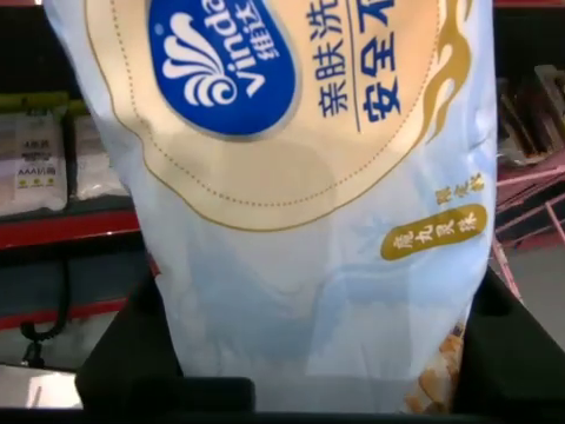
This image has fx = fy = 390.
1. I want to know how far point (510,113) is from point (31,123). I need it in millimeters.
931 mm
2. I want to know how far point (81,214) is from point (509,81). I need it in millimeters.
965 mm
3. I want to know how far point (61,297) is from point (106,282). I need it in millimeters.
102 mm
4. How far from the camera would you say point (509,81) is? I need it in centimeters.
91.8 cm
